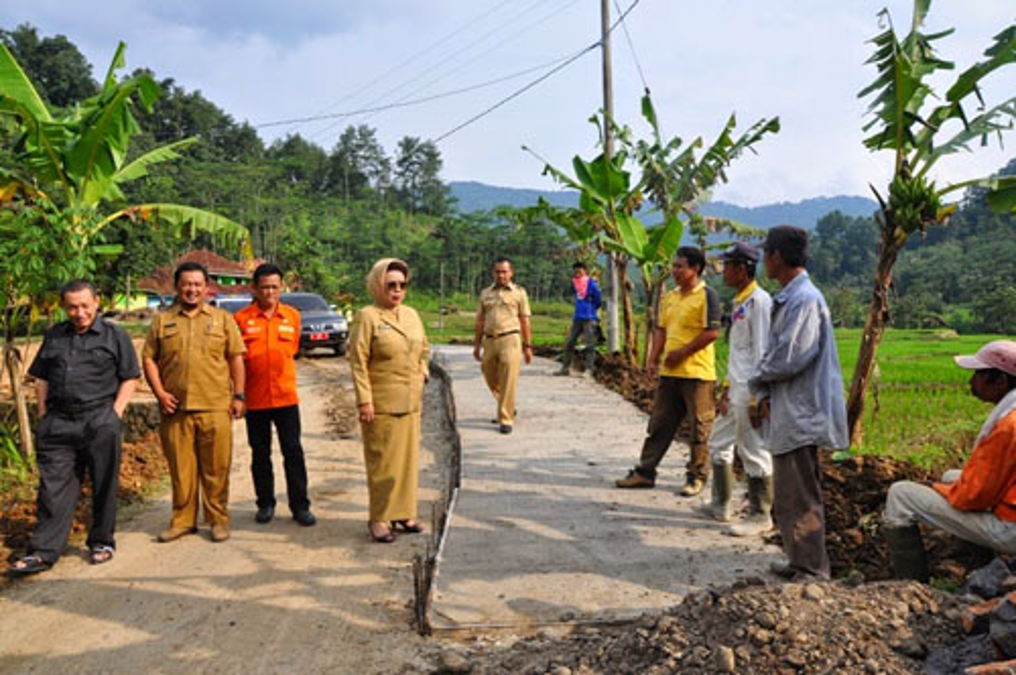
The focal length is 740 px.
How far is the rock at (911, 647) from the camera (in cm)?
244.5
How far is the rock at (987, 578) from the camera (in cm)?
274.6
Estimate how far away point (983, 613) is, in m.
2.471
